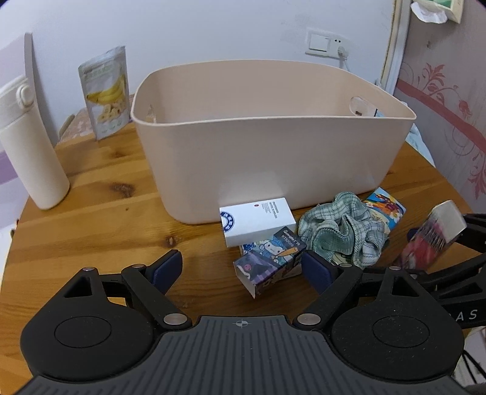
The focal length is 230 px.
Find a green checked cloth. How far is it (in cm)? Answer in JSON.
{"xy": [343, 225], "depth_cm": 16.5}
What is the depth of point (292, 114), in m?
0.358
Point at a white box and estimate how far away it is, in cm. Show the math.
Position in the image: (247, 222)
Edges: (223, 227), (292, 214)
Span in pixels = √((292 − 223)² + (227 − 214)²) = 70 px
True span ≈ 5.9 cm
Depth = focal length × true span ÷ span in pixels = 230 × 5.9 ÷ 70 = 19.4 cm
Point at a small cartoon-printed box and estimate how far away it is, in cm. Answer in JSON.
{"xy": [265, 262], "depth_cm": 14.9}
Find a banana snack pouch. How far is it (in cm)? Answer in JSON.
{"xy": [103, 74], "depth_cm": 28.9}
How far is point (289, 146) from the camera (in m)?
0.159
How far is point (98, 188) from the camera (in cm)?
25.8
